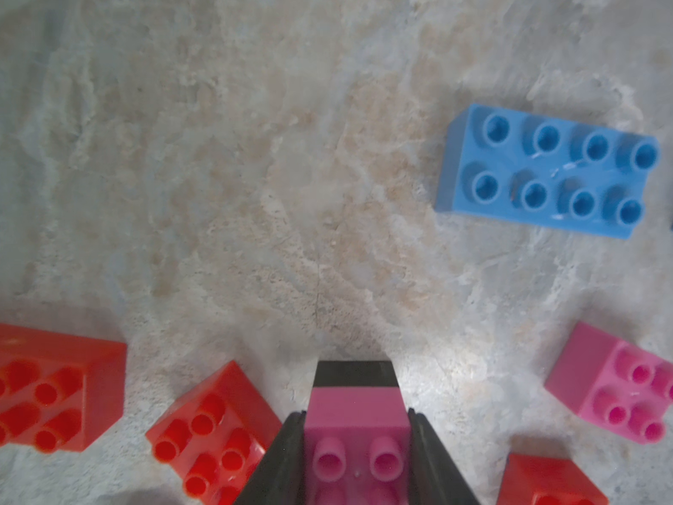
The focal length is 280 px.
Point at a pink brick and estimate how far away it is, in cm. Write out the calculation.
Position in the image: (615, 383)
Edge pixels: (599, 426), (637, 347)
Size in the image = √((637 − 599)² + (426 − 347)²) = 88 px
Actual size ≈ 3.0 cm
Depth = focal length × actual size ÷ size in the image = 280 × 3.0 ÷ 88 = 9.5 cm
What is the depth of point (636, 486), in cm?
12.7
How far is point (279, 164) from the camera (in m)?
0.098
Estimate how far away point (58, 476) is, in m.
0.114
